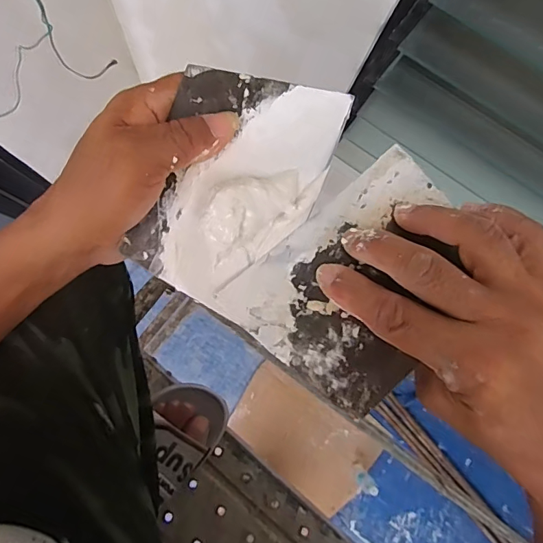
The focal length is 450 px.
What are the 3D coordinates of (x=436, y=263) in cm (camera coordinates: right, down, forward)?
(7.6, -0.6, 22.3)

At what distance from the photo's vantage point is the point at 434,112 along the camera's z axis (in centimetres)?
78.8

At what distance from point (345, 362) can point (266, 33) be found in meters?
0.614

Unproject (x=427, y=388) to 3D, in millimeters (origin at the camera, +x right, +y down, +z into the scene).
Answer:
(76, 55, 248)

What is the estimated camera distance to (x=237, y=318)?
254 mm

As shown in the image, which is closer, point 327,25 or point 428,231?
point 428,231

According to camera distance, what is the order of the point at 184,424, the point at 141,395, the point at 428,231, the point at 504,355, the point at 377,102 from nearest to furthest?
the point at 504,355
the point at 428,231
the point at 141,395
the point at 184,424
the point at 377,102

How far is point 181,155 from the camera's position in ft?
0.741

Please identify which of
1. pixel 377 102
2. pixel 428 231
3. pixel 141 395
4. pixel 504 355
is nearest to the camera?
pixel 504 355

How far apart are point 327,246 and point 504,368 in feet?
0.330

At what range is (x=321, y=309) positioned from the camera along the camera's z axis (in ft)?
0.834

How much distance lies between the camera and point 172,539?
0.671m

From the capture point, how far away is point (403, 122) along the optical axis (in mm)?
819

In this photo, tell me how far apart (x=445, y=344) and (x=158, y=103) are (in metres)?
0.184

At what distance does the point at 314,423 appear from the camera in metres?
2.667

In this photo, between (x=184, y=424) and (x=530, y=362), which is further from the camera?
(x=184, y=424)

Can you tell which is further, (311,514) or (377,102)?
(377,102)

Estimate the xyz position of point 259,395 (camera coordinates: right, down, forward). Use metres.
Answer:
(-0.078, 0.646, 2.632)

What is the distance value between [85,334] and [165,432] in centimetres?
33.8

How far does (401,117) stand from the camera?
2.675ft

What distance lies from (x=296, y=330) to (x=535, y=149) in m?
0.658

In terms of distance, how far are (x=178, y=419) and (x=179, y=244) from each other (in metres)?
0.454

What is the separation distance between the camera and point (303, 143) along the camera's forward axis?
25.7 cm
